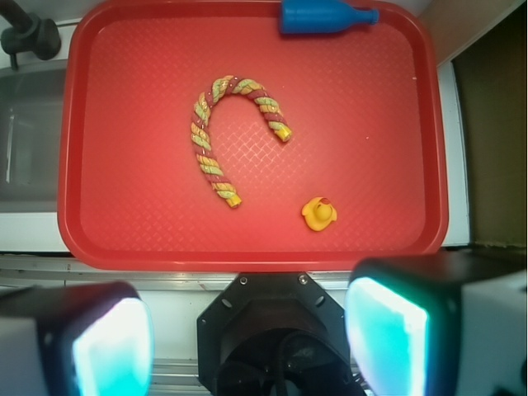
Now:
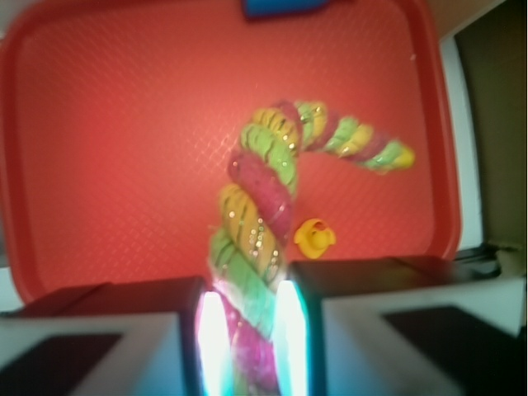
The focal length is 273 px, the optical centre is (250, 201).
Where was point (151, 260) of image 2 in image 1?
[179, 217]
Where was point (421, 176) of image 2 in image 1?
[415, 176]
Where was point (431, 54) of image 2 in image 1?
[429, 76]
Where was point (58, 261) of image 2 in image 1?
[101, 209]
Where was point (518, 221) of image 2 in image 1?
[501, 221]
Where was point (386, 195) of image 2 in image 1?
[384, 187]
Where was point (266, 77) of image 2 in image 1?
[292, 81]
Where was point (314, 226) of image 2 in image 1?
[320, 201]
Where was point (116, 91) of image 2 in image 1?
[171, 79]
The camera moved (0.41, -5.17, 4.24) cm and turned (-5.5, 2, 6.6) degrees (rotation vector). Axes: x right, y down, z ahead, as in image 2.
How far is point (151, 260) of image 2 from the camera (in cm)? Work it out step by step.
Same point in image 1: (179, 217)
Lens distortion: small
Without the rotation = (179, 217) rotated by (5.5, -2, -6.6) degrees = (170, 200)
Shift in y = 200 - 260 = -60 px
Pixels from centre = 200 - 201 = -1 px
Depth = (focal length · move down - pixels from centre · move ahead) / shift = (273 · (-5.17) - (-1) · 4.24) / (-60) = (-1411.41 - (-4.24)) / (-60) = -1407.17 / (-60) = 23.5 cm
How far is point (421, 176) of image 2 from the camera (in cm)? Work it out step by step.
Same point in image 1: (415, 176)
Lens distortion: small
Without the rotation = (415, 176) rotated by (5.5, -2, -6.6) degrees = (399, 132)
Shift in y = 132 - 176 = -44 px
Pixels from centre = 132 - 201 = -69 px
Depth = (focal length · move down - pixels from centre · move ahead) / shift = (273 · (-5.17) - (-69) · 4.24) / (-44) = (-1411.41 - (-292.56)) / (-44) = -1118.85 / (-44) = 25.4 cm
